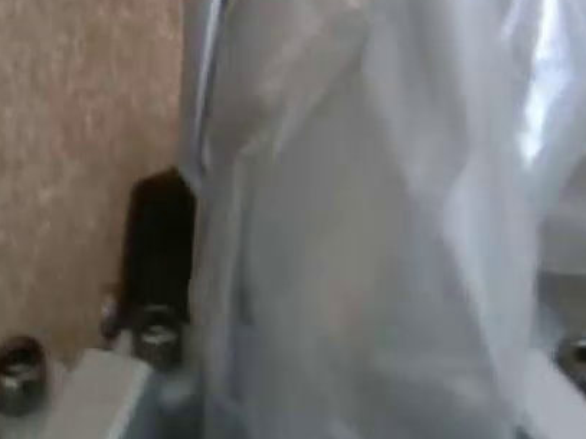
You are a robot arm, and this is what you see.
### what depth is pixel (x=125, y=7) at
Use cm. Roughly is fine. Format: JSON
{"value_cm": 39}

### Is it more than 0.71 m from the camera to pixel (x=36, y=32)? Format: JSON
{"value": false}

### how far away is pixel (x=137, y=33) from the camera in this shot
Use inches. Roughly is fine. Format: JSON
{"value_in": 15}

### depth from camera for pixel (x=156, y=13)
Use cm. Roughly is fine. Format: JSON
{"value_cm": 40}

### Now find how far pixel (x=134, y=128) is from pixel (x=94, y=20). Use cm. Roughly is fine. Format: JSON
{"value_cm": 5}

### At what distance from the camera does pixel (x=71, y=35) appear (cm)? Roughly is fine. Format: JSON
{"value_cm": 37}

